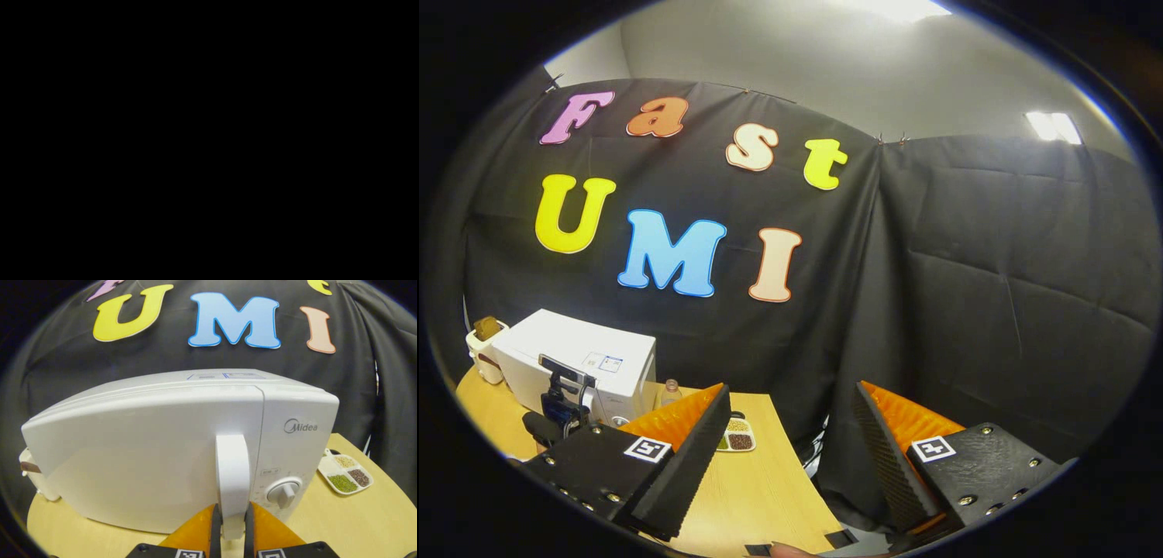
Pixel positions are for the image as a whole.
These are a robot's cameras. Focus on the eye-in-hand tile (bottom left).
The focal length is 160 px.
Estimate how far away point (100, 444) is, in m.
0.110
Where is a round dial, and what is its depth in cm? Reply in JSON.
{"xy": [284, 492], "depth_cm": 15.5}
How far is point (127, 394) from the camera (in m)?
0.114
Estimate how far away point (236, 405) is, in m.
0.110
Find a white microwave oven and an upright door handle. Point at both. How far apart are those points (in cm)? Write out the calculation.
White microwave oven: at (151, 456), depth ~ 12.3 cm
Upright door handle: at (232, 481), depth ~ 10.1 cm
Difference in the image plane ~ 7.0 cm
Depth difference = 12.3 - 10.1 = 2.2 cm
Total distance = sqrt(difference in the image plane**2 + depth difference**2) = sqrt(7.0**2 + 2.2**2) = 7.3 cm
